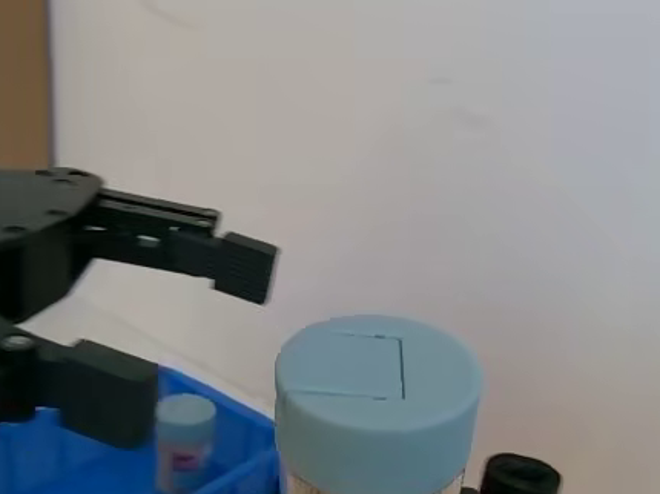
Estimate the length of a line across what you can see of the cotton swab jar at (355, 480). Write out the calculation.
True size ≈ 4.0 cm
Edge pixels: (281, 480), (461, 480)
Size in the image = 461 - 281 = 180 px
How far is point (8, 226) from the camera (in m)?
0.15
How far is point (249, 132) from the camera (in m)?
0.61
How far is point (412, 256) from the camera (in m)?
0.54
